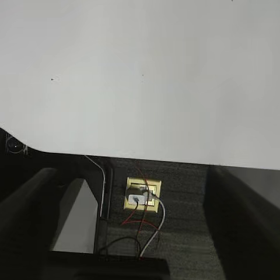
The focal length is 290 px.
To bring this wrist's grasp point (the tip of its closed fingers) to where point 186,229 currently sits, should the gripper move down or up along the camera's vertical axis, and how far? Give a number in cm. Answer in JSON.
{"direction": "down", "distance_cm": 39.4}

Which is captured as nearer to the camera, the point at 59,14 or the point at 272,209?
the point at 272,209

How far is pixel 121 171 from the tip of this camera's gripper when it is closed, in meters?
1.17

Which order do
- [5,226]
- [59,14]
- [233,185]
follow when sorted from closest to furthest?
1. [5,226]
2. [233,185]
3. [59,14]

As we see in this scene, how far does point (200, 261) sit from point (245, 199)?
4.696ft

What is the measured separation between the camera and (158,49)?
0.26 meters

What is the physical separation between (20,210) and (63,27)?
20.8 centimetres

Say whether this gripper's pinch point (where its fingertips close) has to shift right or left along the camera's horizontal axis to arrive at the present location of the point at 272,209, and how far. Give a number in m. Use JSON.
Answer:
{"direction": "right", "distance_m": 0.042}

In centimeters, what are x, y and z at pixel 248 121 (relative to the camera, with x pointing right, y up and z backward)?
(10.2, 1.7, -27.1)

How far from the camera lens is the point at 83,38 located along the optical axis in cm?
25.4

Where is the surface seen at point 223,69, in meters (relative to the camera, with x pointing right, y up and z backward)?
(0.077, 0.065, -0.262)

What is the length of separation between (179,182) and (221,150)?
105.1 centimetres

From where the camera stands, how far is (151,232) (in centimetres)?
134.4

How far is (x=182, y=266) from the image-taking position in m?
1.39

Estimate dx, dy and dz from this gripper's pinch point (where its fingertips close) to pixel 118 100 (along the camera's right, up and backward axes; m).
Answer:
(-0.017, 0.058, -0.142)

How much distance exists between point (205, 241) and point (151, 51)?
1275 millimetres

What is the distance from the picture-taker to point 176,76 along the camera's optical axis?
262mm

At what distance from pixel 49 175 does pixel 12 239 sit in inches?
1.30

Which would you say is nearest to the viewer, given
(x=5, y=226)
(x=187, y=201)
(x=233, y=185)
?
(x=5, y=226)

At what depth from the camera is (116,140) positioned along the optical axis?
270mm

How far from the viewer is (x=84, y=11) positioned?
25.0cm

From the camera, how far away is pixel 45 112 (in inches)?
10.36

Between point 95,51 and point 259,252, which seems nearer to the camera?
point 259,252

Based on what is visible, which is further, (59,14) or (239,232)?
(59,14)

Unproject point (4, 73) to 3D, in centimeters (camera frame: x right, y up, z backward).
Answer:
(-12.2, 6.0, -25.6)

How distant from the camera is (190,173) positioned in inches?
51.14
